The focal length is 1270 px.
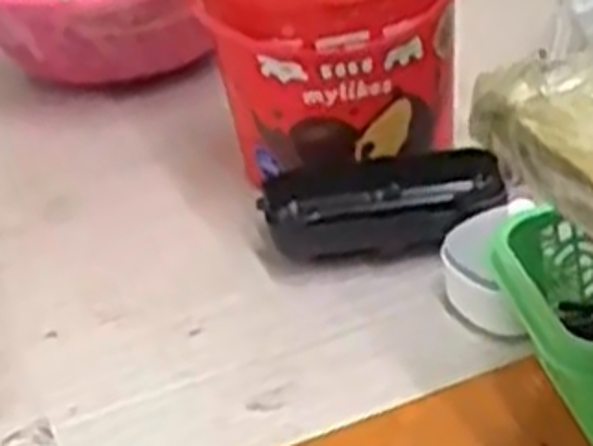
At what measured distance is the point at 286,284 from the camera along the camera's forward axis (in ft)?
1.82

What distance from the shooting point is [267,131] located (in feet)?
1.88

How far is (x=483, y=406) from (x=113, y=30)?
0.32 m

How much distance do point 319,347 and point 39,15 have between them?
0.814 feet

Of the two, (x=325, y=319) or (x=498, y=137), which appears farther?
(x=325, y=319)

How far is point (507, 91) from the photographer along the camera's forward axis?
1.265 feet

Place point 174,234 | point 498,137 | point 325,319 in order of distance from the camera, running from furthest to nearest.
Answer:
point 174,234 → point 325,319 → point 498,137

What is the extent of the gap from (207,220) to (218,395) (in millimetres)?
126

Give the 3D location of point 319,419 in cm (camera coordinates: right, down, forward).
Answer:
(0.9, 7.4, 48.1)

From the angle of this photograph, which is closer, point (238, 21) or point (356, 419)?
point (356, 419)

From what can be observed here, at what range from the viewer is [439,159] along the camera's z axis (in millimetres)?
590

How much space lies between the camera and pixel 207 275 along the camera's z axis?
0.57 m

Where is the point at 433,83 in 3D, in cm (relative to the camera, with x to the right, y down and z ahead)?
(6.3, -6.4, 57.5)

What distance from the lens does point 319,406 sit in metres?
0.49

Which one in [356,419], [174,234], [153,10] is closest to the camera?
[356,419]

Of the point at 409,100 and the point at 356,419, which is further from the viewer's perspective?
the point at 409,100

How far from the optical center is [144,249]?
1.952 feet

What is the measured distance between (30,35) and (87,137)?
0.213 ft

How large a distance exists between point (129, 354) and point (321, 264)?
92mm

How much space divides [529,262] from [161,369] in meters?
0.15

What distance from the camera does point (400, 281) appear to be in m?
0.54

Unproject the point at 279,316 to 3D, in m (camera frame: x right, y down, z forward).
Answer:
(-0.007, 0.039, 0.537)

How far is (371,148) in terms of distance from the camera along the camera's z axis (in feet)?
1.89
